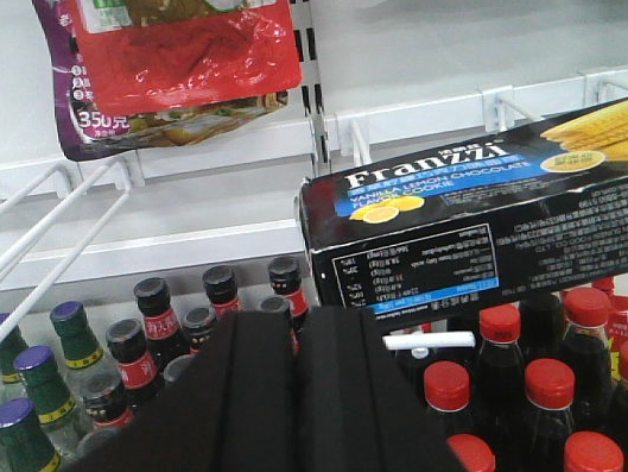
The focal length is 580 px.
1. checking depth order, the red pouch seen at (189, 52) or the spot at (576, 168) nearer the camera?
The spot at (576, 168).
2. how far away is the red pouch seen at (189, 52) from the bottle caps seen at (551, 384)
Give it in cm. A rough figure will do.
33cm.
3. which of the bottle caps seen at (551, 384) and the spot at (24, 370) does the camera see from farther away
The spot at (24, 370).
4. What's the depth to the spot at (276, 371)? Give it in cm. A rough figure will do.
9cm.
5. Which is further off, the spot at (78, 29) or the spot at (119, 188)?
The spot at (119, 188).
6. How far off is the spot at (576, 168) from the spot at (276, 371)? Give it in cm. A rough figure will do.
16cm.
7. how far apart the spot at (394, 123) and the spot at (24, 370)
Give it in cm. A rough figure will do.
37cm.
8. The spot at (119, 188) to the spot at (78, 29), how far? Give it in cm. A rough figure will do.
16cm.
